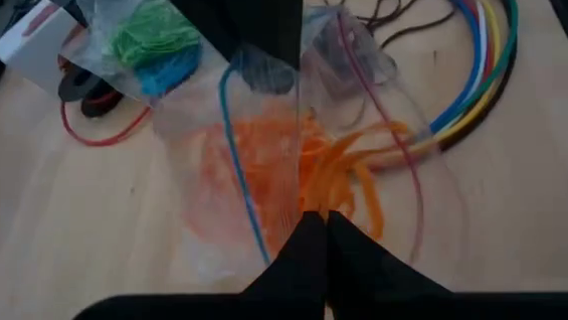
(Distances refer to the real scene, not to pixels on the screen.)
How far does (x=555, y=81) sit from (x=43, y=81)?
1.796 ft

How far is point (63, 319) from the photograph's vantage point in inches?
11.19

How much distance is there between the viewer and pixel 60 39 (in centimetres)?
41.7

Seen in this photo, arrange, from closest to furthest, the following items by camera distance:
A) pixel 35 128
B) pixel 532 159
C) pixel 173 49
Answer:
1. pixel 532 159
2. pixel 173 49
3. pixel 35 128

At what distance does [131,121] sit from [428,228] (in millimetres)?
330

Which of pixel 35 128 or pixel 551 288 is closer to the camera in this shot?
pixel 551 288

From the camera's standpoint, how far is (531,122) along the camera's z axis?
231 mm

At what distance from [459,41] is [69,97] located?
413 millimetres

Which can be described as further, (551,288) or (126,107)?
(126,107)

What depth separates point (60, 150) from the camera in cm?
39.8

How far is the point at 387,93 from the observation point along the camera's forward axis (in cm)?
28.2

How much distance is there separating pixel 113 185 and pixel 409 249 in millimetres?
292

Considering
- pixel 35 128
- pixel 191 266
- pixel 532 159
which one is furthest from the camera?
pixel 35 128

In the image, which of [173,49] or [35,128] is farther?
[35,128]

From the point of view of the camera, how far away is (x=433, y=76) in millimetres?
274

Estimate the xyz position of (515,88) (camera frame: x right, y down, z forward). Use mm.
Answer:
(181, -56, 247)

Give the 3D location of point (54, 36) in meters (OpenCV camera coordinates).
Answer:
(-0.282, -0.151, 0.412)

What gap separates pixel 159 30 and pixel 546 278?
40.0 centimetres

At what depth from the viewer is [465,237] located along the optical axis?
0.689ft

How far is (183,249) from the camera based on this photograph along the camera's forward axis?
10.92 inches

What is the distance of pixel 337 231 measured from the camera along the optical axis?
0.09 meters

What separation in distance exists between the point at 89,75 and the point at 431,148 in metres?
0.38

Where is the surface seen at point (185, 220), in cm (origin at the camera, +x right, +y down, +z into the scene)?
(-8.7, 5.4, 29.0)
